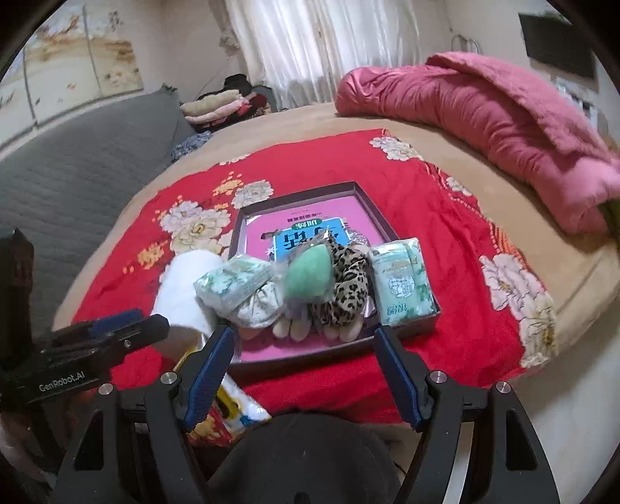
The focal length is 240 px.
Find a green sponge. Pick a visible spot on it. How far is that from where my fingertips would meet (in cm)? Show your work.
Where the fingertips would meet: at (307, 331), depth: about 12.9 cm
Green sponge: at (309, 278), depth: about 21.8 cm
Ahead = object depth - fingertip depth = 21.8 - 12.9 = 8.9 cm
Right of the fingertips: about 0.2 cm
Down from the fingertips: about -2.4 cm
Straight-line distance = sqrt(ahead^2 + right^2 + down^2) = sqrt(8.9^2 + 0.2^2 + (-2.4)^2) = 9.2 cm
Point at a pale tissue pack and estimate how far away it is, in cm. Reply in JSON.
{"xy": [403, 294], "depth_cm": 19.9}
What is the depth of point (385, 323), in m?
0.200
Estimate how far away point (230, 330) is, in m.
0.113
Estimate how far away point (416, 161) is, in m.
0.496
